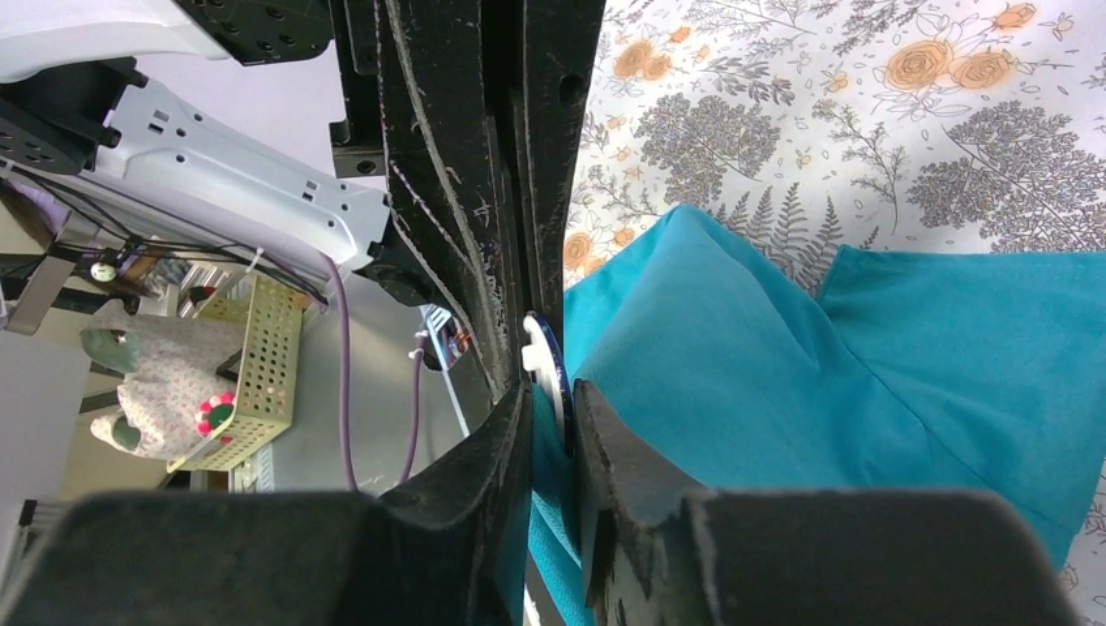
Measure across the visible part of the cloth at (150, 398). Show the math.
Real size ≈ 20.5 cm
Edges: (140, 455), (166, 316)
Size in pixels = √((166 − 140)² + (455 − 316)²) = 141 px
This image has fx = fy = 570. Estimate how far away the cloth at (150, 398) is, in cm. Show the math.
Distance from the camera = focal length × real size / size in pixels = 570 × 20.5 / 141 = 82.9 cm
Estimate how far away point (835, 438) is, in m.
0.324
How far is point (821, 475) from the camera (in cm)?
30.9
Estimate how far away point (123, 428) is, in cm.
75.1
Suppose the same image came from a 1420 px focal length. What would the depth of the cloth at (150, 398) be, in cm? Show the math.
Distance from the camera = focal length × real size / size in pixels = 1420 × 20.5 / 141 = 206.5 cm
